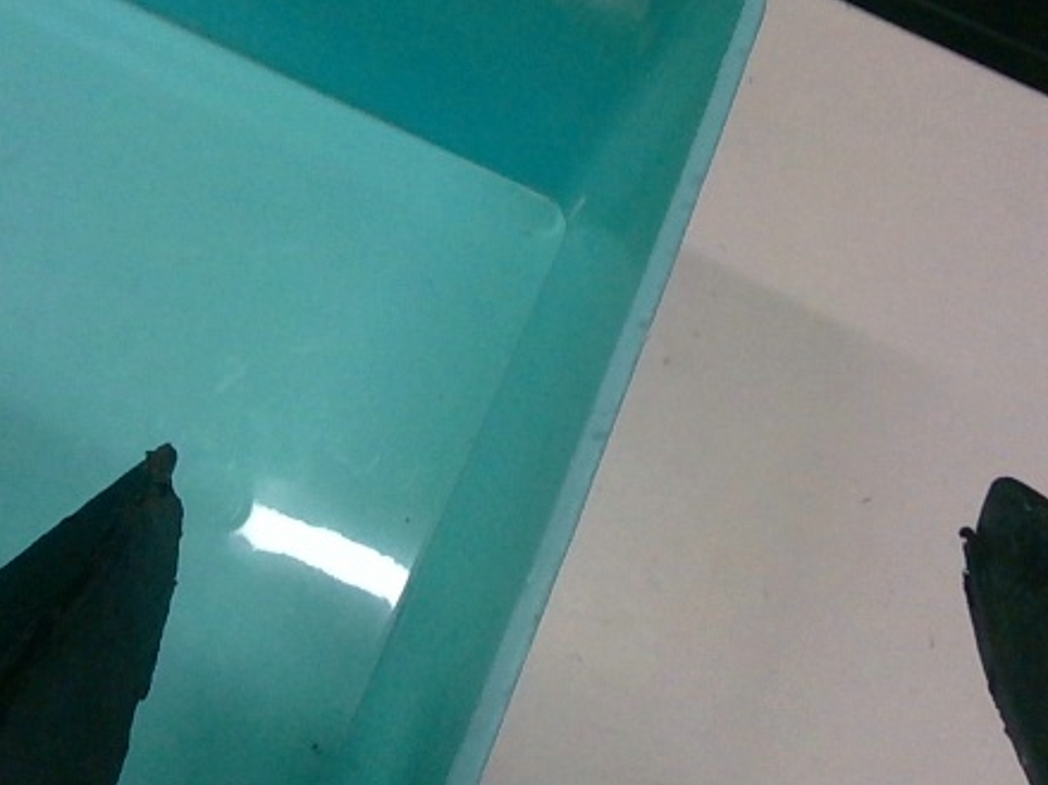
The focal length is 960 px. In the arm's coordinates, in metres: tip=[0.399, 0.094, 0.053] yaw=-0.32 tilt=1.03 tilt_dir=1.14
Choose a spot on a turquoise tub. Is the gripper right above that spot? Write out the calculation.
Turquoise tub: pixel (189, 87)
Spot straight below the gripper: (504, 566)
Offset right in the picture ≈ -0.074 m
Offset up in the picture ≈ 0.145 m
Picture right, in the arm's axes = (cos(yaw), sin(yaw)) = (cos(-0.32), sin(-0.32)) = (0.949, -0.315)
Picture up, in the arm's axes = (-sin(yaw), cos(yaw)) = (0.315, 0.949)
Move = offset right × picture right + offset up × picture up = -0.074 × (0.949, -0.315) + 0.145 × (0.315, 0.949) = (-0.025, 0.161) m
Goal = tip + move = (0.399, 0.094) + (-0.025, 0.161) = (0.374, 0.255) m
Distance to move = √((-0.025)² + 0.161²) = 0.163 m
Lined up (within 0.02 m)? 0.163 ≥ 0.02, so no
